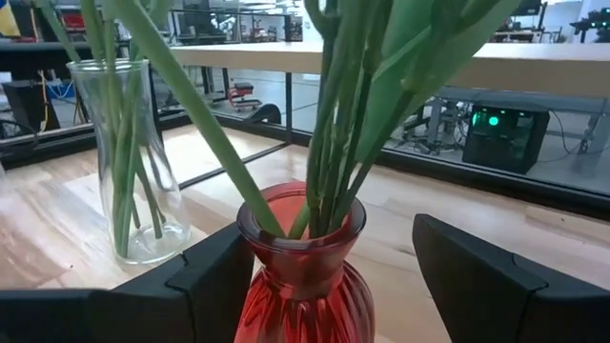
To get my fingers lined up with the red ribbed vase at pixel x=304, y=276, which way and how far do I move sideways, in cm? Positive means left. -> 1.1
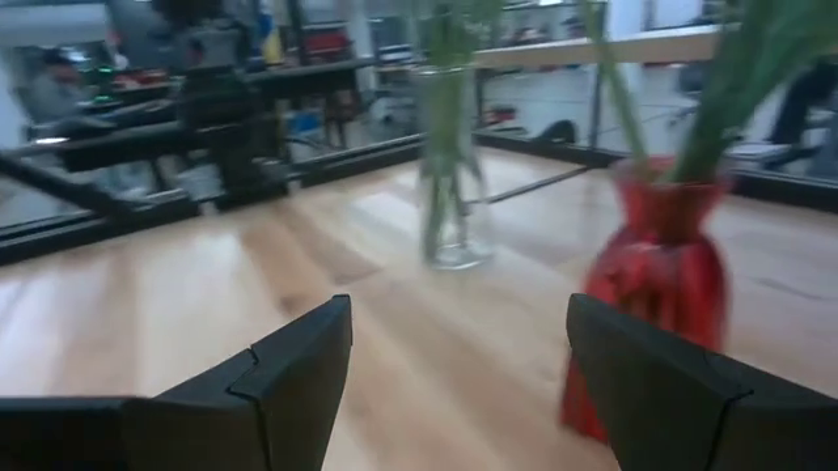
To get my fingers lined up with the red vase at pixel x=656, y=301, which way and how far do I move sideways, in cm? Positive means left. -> -7.2
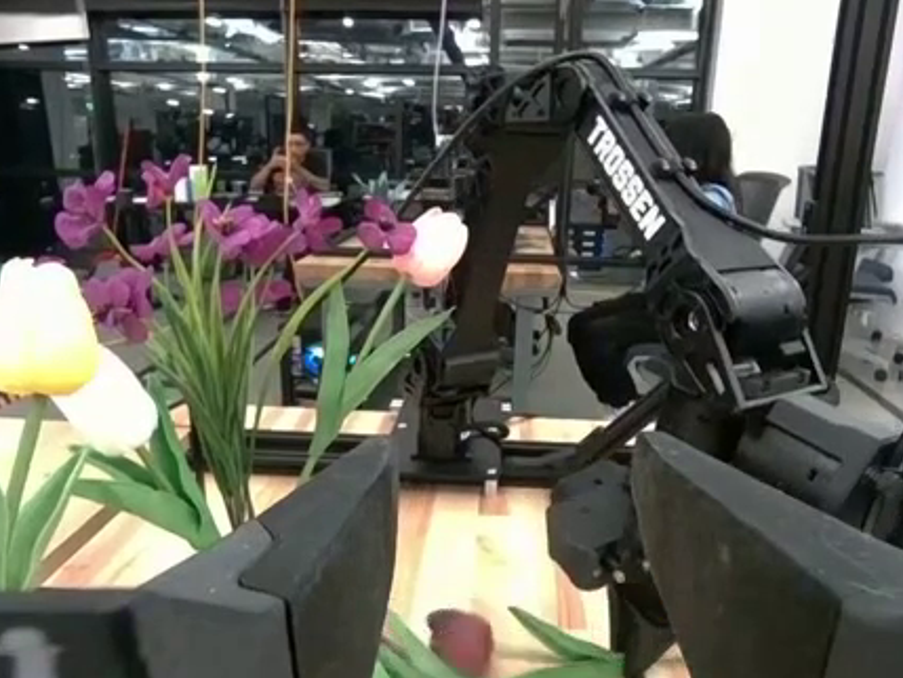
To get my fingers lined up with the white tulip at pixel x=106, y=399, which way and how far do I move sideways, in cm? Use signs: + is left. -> 16.6
